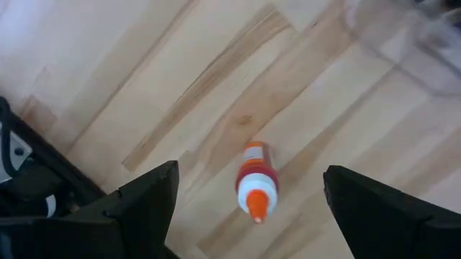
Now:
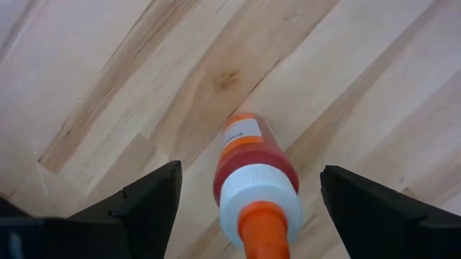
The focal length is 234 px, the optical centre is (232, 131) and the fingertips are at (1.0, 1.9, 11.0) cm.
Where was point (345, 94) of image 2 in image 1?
[322, 133]
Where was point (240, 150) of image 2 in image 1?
[249, 166]
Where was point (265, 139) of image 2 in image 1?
[265, 161]
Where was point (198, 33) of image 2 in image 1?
[229, 91]
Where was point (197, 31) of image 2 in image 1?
[229, 90]
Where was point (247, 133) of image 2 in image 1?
[255, 156]
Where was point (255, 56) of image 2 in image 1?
[264, 107]
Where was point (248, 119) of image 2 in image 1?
[257, 147]
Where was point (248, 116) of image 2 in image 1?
[258, 144]
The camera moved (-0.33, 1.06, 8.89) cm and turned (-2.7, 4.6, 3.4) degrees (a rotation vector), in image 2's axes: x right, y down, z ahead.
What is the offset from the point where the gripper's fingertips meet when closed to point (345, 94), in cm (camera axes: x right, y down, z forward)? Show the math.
In image 1: (322, 133)
Lens distortion: small
With the camera's turn undone = (322, 133) rotated by (2.7, -4.6, -3.4) degrees = (301, 117)
Shift in x = 301 - 345 = -44 px
Pixels from centre = 301 - 232 = 69 px
Depth = (focal length × move right - pixels from centre × move ahead) / shift = (234 × (-0.33) - 69 × 8.89) / (-44) = (-77.22 - 613.41) / (-44) = -690.63 / (-44) = 15.7 cm
Right of the camera = (x - centre x) × depth / focal length = (345 - 232) × 15.7 / 234 = 7.6 cm
Down from the camera = (y - centre y) × depth / focal length = (94 - 131) × 15.7 / 234 = -2.5 cm
Offset = (right, down, depth) - fingertips = (7.6, -2.5, 15.7) - (1.0, 1.9, 11.0) = (6.6, -4.4, 4.7) cm
If I closed now, would that point be between the fingertips? no
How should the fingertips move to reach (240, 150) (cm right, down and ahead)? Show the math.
In image 1: (249, 166)
Lens distortion: small
With the camera's turn undone = (249, 166) rotated by (2.7, -4.6, -3.4) degrees = (232, 154)
Shift in x = 232 - 240 = -8 px, too small to triangulate
Depth ≈ 9.3 cm
Right of the camera = (x - centre x) × depth / focal length = (240 - 232) × 9.3 / 234 = 0.3 cm
Down from the camera = (y - centre y) × depth / focal length = (150 - 131) × 9.3 / 234 = 0.8 cm
Offset = (right, down, depth) - fingertips = (0.3, 0.8, 9.3) - (1.0, 1.9, 11.0) = (-0.7, -1.1, -1.7) cm
If I closed now, would that point be between the fingertips? maybe
